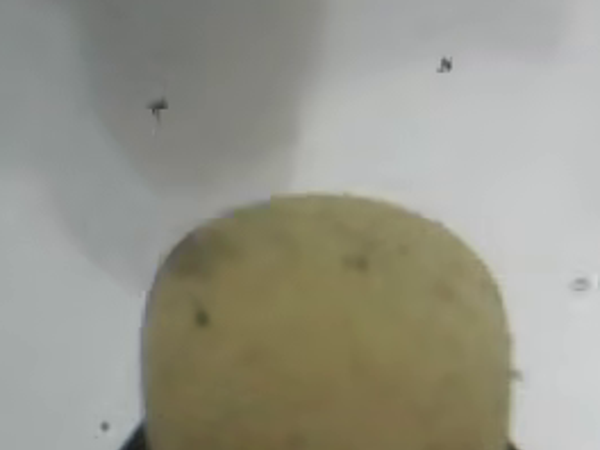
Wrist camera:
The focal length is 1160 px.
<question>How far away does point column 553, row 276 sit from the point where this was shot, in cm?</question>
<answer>20 cm</answer>
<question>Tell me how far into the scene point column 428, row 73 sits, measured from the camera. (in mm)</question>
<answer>196 mm</answer>
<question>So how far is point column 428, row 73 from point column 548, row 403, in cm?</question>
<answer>6 cm</answer>
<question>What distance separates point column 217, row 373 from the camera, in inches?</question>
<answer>4 in</answer>
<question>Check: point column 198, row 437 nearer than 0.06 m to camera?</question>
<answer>Nope</answer>
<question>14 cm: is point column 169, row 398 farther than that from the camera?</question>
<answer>Nope</answer>
